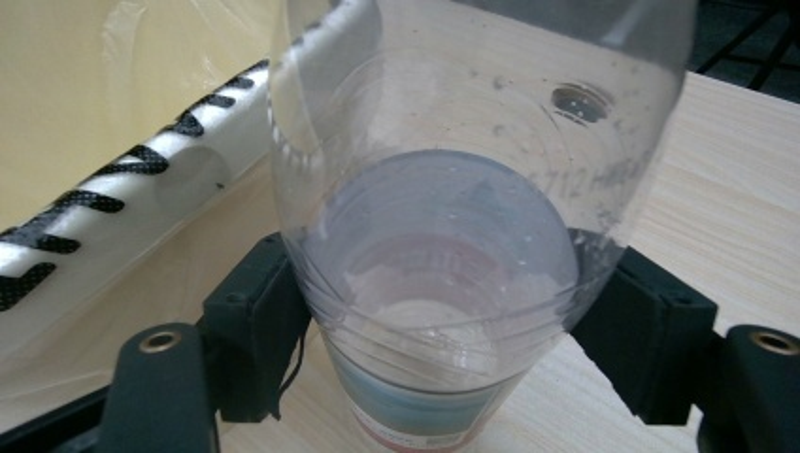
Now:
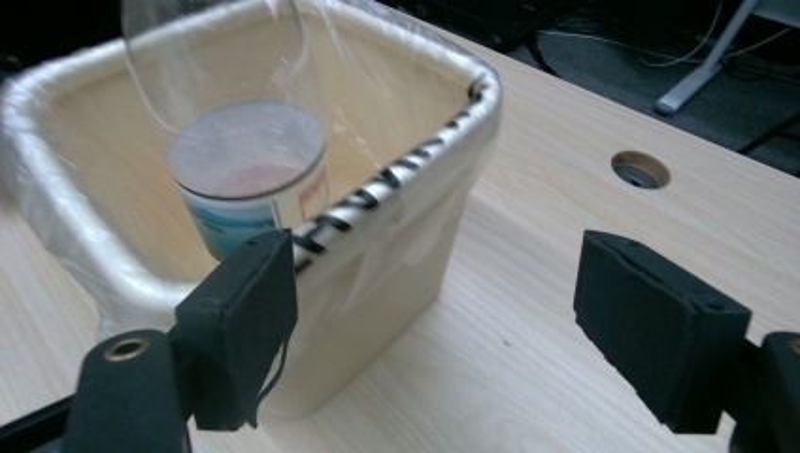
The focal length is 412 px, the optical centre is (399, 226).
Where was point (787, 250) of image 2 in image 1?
[744, 167]
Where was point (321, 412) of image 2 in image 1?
[237, 431]
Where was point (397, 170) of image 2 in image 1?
[203, 112]
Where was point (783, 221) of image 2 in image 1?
[738, 137]
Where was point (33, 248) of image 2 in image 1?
out of view
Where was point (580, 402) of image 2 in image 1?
[537, 371]
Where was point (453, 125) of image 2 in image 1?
[299, 42]
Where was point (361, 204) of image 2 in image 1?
[143, 170]
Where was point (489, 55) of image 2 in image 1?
out of view
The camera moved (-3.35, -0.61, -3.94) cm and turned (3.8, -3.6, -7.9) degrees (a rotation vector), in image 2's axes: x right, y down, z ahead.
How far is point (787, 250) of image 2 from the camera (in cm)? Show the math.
In image 1: (744, 167)
Lens distortion: small
With the camera's turn undone = (744, 167) rotated by (-3.8, 3.6, 7.9) degrees = (792, 244)
Shift in y = 244 - 250 = -6 px, too small to triangulate
Estimated depth ≈ 30.2 cm
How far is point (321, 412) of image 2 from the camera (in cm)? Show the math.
In image 1: (237, 431)
Lens distortion: small
With the camera's turn undone = (237, 431) rotated by (-3.8, 3.6, 7.9) degrees = (233, 437)
Shift in x = 233 - 321 = -88 px
Pixels from centre = 233 - 399 = -166 px
Depth = (focal length * move right - pixels from centre * move ahead) / shift = (412 * (-3.35) - (-166) * (-3.94)) / (-88) = (-1380.2 - 654.04) / (-88) = -2034.24 / (-88) = 23.1 cm
